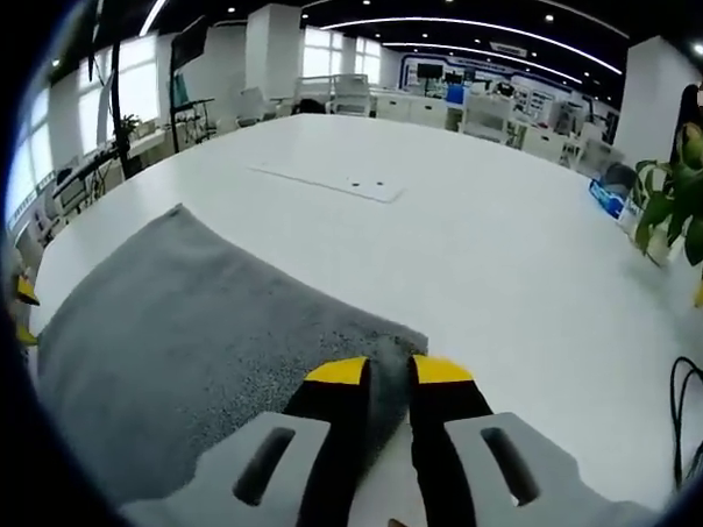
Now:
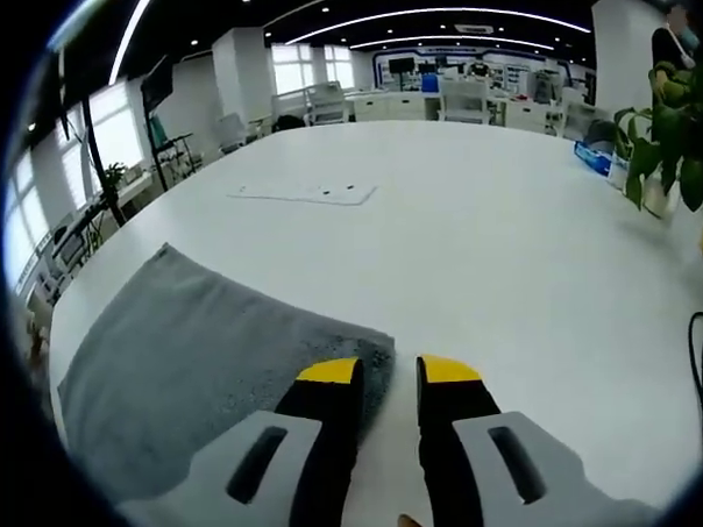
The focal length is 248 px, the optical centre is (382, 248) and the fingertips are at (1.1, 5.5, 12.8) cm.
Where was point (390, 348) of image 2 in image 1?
[423, 347]
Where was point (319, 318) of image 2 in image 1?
[350, 308]
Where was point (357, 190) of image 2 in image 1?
[387, 188]
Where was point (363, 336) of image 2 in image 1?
[401, 334]
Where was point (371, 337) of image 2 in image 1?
[409, 337]
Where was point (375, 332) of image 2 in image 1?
[411, 331]
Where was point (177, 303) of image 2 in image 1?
[186, 269]
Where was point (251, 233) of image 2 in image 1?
[275, 210]
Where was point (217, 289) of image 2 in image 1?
[238, 263]
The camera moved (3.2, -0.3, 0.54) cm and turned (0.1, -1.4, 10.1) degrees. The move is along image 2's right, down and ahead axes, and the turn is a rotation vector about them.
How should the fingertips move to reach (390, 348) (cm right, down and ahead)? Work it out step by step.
Match in image 1: (423, 347)
Lens distortion: small
With the camera's turn undone = (423, 347) rotated by (-0.1, 1.4, -10.1) degrees = (446, 339)
Disparity in x = 446 - 390 = 56 px
Pixels from centre = 446 - 382 = 64 px
Depth = (focal length * move right - pixels from centre * move ahead) / disparity = (248 * 3.2 - 64 * 0.54) / 56 = (793.6 - 34.56) / 56 = 759.04 / 56 = 13.6 cm
Right of the camera: about 0.4 cm
Down from the camera: about 5.9 cm
Offset = (right, down, depth) - fingertips = (0.4, 5.9, 13.6) - (1.1, 5.5, 12.8) = (-0.7, 0.4, 0.8) cm
Between the fingers? maybe
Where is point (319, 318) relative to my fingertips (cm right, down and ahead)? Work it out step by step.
Match in image 1: (350, 308)
Lens distortion: small
With the camera's turn undone = (350, 308) rotated by (-0.1, 1.4, -10.1) degrees = (367, 312)
Disparity in x = 367 - 319 = 48 px
Pixels from centre = 367 - 382 = -15 px
Depth = (focal length * move right - pixels from centre * move ahead) / disparity = (248 * 3.2 - (-15) * 0.54) / 48 = (793.6 - (-8.1)) / 48 = 801.7 / 48 = 16.7 cm
Right of the camera: about -4.5 cm
Down from the camera: about 5.0 cm
Offset = (right, down, depth) - fingertips = (-4.5, 5.0, 16.7) - (1.1, 5.5, 12.8) = (-5.6, -0.5, 3.9) cm
Between the fingers? no
